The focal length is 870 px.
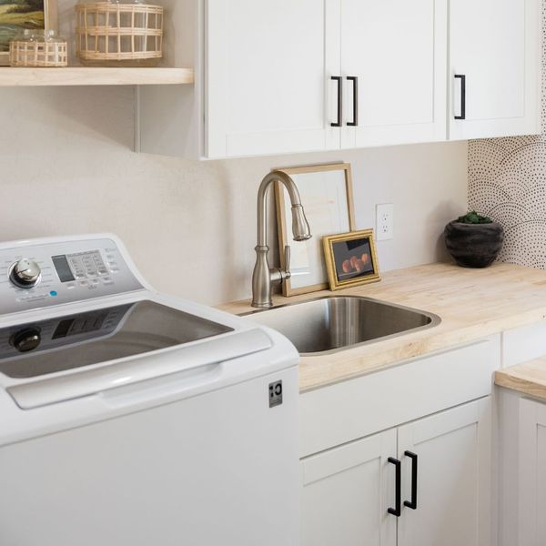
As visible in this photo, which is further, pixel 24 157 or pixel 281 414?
pixel 24 157

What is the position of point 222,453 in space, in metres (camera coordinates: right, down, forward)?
(-0.09, 0.33, 1.57)

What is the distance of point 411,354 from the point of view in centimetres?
210

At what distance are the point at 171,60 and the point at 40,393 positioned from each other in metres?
0.97

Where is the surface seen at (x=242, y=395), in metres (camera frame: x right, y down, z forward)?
(-0.06, 0.22, 1.59)

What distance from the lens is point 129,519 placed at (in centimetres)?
146

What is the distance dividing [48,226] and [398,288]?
1089mm

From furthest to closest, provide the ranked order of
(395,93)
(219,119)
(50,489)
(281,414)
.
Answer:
1. (395,93)
2. (219,119)
3. (281,414)
4. (50,489)

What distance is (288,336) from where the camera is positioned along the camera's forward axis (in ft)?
8.00

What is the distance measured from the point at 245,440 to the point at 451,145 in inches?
67.9

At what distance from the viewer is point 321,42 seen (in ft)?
7.08

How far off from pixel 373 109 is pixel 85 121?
0.75m

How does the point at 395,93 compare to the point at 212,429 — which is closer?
the point at 212,429

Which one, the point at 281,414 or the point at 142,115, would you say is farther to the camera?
the point at 142,115

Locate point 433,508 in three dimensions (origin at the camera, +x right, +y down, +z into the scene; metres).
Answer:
(0.42, 0.61, 2.25)

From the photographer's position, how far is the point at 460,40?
2496 millimetres

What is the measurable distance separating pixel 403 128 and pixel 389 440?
0.85 meters

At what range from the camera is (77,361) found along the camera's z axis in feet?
5.08

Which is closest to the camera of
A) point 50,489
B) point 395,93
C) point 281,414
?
point 50,489

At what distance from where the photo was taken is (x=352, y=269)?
2.67 meters

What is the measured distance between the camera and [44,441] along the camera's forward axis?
1342mm

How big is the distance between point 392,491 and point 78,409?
1018 mm

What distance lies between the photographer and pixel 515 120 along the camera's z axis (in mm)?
2732
